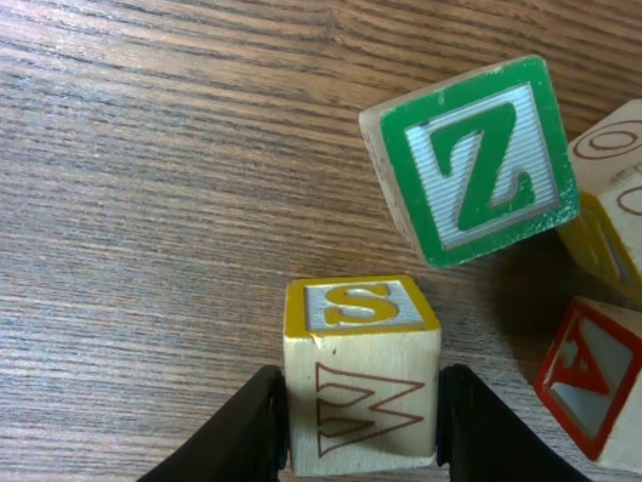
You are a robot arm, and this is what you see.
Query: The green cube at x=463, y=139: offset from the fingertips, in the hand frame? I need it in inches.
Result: It needs 0.7 inches to the right, 2.0 inches up and 0.2 inches forward.
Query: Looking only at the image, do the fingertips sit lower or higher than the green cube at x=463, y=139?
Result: In the image, the fingertips appear lower than the green cube at x=463, y=139.
